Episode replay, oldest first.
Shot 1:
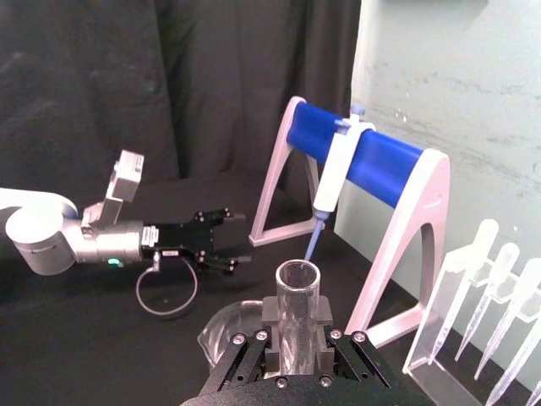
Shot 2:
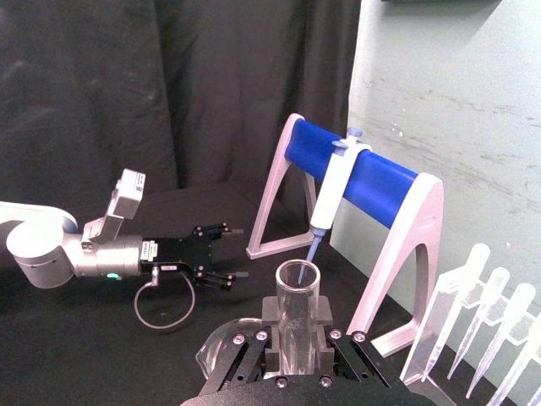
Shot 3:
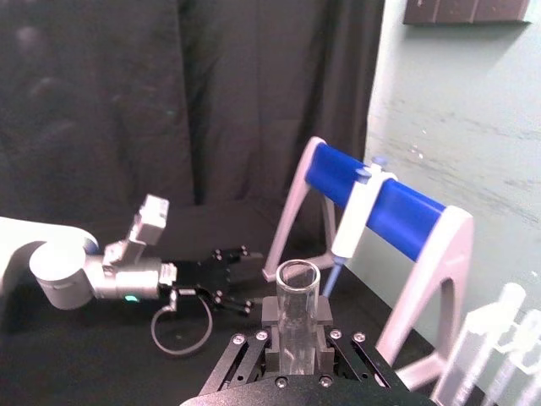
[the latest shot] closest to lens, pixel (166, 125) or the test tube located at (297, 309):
The test tube located at (297, 309).
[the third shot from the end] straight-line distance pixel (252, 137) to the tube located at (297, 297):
821 mm.
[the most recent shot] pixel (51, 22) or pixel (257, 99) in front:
Pixel (51, 22).
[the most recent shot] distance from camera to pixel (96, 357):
468 mm.
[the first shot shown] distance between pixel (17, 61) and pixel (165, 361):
622 mm.
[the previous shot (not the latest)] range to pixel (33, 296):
530 mm.
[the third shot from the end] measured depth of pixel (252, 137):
919 mm.
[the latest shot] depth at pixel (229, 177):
912 mm.
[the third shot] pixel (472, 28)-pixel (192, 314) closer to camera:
Pixel (192, 314).
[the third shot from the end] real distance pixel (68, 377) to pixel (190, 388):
149 mm.
